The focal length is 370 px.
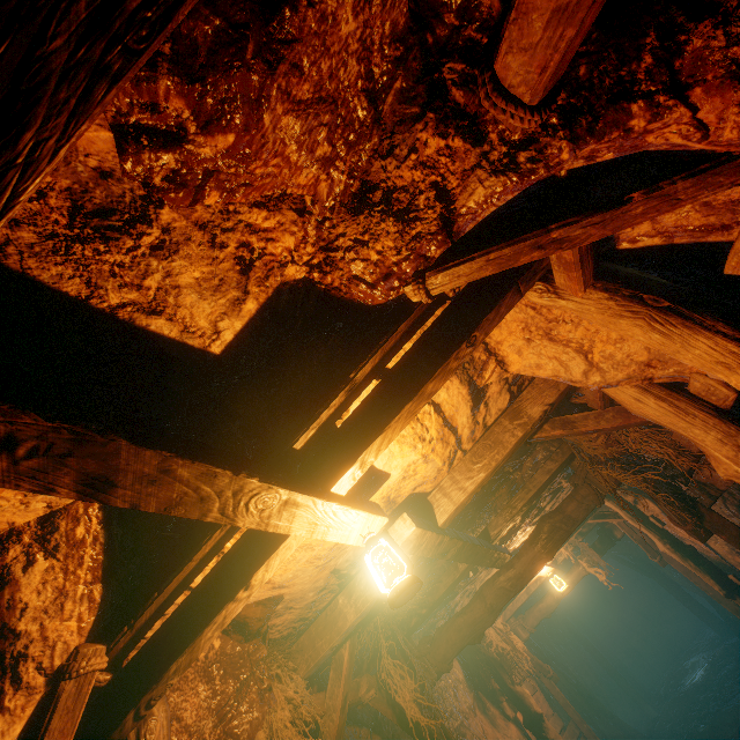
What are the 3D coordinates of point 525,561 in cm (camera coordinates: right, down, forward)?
(211, 260, 502)

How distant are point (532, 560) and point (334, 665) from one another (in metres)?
2.86

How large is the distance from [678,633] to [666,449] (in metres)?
22.2

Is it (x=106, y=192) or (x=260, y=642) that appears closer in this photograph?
(x=106, y=192)

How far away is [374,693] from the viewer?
409 centimetres

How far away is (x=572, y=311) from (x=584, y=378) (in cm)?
84

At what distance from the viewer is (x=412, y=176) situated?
158 cm

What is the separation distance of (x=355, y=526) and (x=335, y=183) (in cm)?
201

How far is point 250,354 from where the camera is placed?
6.49 ft

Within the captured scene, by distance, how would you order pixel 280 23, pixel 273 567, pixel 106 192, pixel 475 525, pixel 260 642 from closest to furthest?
pixel 280 23 < pixel 106 192 < pixel 273 567 < pixel 260 642 < pixel 475 525

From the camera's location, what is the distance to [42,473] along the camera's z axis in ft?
3.78

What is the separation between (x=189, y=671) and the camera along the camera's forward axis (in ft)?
9.91

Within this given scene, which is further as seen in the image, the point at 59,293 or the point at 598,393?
the point at 598,393

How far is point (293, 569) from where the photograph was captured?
122 inches

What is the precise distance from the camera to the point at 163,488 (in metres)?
1.43

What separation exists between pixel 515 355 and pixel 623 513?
6.62m

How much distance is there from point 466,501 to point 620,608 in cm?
2250

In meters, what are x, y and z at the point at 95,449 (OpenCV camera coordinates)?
(-0.90, 0.26, 1.21)

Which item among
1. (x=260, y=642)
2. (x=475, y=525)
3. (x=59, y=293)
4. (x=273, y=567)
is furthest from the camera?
(x=475, y=525)

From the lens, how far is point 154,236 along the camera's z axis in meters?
1.36

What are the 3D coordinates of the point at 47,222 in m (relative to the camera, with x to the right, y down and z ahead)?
(-1.02, -0.47, 1.17)

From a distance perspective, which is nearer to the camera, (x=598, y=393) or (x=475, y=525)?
(x=598, y=393)

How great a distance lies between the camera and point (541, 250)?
168 cm
